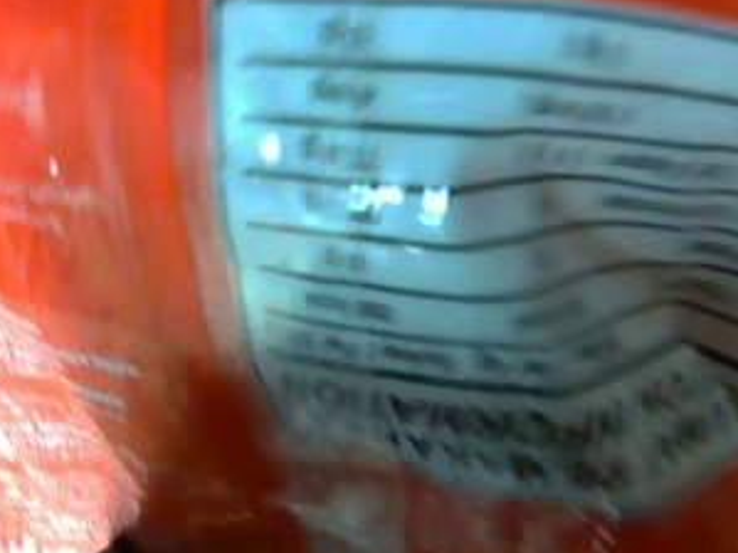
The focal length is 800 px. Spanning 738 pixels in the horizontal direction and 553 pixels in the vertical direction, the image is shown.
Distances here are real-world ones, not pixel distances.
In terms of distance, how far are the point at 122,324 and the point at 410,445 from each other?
0.031m

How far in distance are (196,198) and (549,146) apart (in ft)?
0.106

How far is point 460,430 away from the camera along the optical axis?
0.073m

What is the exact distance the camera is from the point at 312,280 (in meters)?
0.073

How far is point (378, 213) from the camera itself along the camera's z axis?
0.232ft

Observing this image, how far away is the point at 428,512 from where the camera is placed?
0.241ft

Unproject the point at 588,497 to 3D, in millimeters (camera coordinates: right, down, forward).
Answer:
(20, 20, 70)

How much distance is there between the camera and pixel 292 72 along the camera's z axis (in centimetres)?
7.0

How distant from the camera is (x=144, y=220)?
0.077m

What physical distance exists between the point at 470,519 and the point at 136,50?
0.052m

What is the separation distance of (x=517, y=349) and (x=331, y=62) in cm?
3.0

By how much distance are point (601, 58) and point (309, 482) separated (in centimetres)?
4.7

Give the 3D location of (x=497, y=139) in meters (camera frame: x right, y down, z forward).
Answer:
(0.011, -0.012, 0.069)

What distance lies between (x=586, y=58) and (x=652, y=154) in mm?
11

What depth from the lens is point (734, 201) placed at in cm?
7.4

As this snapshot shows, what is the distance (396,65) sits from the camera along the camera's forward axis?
0.069 meters

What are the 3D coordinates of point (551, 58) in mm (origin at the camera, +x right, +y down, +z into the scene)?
(16, -18, 69)

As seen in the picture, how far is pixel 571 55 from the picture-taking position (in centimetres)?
6.9
